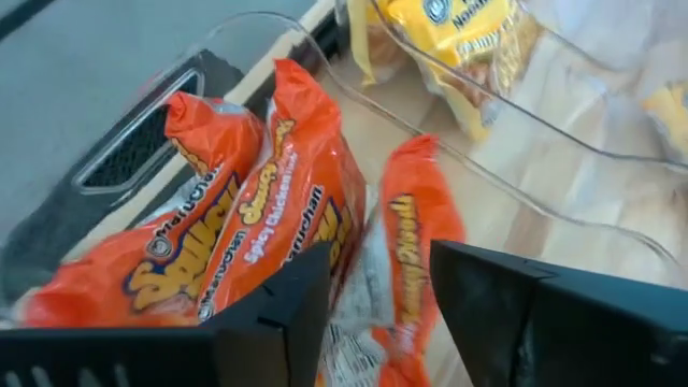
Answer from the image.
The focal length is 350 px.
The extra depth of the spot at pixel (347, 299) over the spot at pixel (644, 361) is one hundred seventeen millimetres.
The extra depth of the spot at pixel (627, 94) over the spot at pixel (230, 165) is one hundred seventy-four millimetres.
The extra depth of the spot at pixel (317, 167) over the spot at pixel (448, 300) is sixty-four millimetres.
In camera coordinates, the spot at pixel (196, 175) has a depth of one hundred fifty-eight millimetres.
